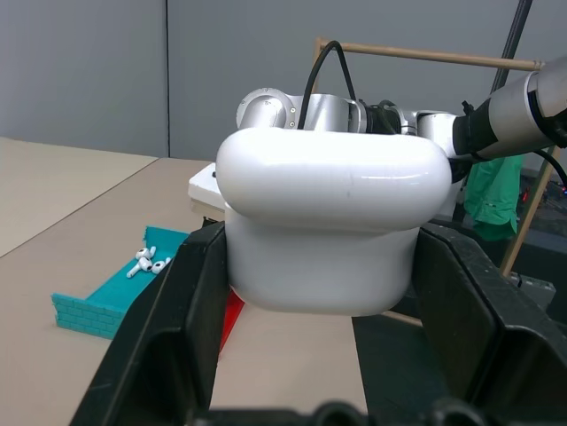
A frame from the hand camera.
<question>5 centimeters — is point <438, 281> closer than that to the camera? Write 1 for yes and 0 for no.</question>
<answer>0</answer>
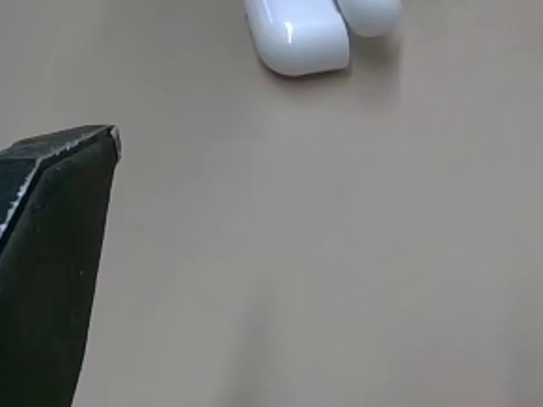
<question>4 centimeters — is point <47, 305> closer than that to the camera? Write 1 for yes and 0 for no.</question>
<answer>0</answer>
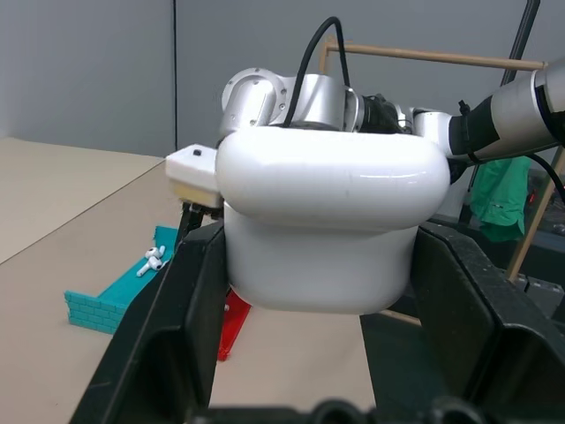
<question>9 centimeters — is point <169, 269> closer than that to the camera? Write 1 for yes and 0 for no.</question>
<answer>1</answer>
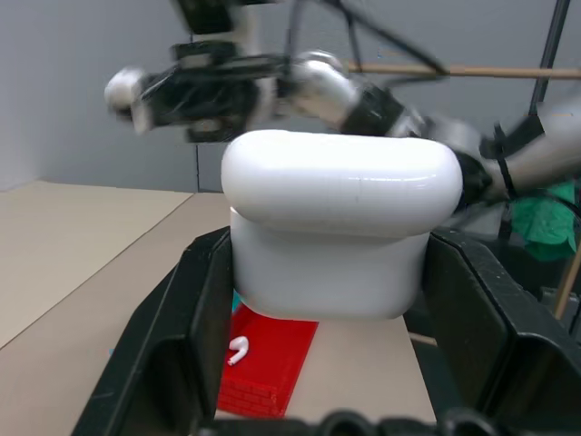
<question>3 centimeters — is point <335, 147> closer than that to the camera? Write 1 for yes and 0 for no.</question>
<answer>0</answer>
